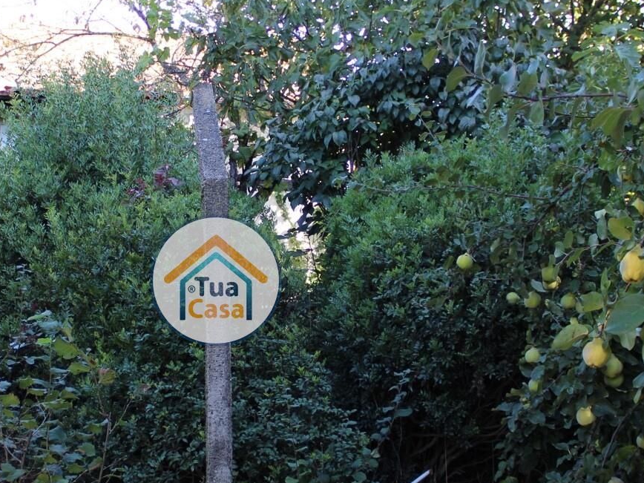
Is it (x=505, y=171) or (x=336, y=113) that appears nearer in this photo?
(x=505, y=171)

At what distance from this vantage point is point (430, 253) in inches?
200

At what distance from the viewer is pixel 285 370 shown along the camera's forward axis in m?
4.74

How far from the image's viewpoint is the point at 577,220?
400cm

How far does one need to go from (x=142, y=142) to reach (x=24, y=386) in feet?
11.6

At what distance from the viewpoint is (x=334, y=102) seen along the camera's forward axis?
22.8ft

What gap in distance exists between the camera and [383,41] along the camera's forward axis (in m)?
4.25

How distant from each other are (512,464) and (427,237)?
3.98 ft

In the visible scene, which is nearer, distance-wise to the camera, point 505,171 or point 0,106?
point 505,171

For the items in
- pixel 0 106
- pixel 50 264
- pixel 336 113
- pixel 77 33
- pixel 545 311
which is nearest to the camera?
pixel 545 311

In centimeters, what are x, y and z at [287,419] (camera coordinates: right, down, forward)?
(-15, 75, 444)

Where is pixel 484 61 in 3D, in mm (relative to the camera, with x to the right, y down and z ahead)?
(439, -493, 2990)

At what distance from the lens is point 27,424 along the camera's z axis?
3821mm

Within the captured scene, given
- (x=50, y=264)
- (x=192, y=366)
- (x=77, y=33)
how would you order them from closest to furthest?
1. (x=192, y=366)
2. (x=50, y=264)
3. (x=77, y=33)

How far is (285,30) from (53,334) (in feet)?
5.52

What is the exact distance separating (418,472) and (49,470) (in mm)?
2239

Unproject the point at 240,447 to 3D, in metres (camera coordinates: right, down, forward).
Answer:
(-0.34, 0.86, 4.38)

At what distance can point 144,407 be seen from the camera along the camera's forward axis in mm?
4481

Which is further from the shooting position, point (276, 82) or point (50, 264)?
point (50, 264)

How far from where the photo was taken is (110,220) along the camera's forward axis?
5309mm

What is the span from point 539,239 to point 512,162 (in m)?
1.28

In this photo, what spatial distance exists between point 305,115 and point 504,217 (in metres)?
2.99

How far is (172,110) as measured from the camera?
25.6 feet
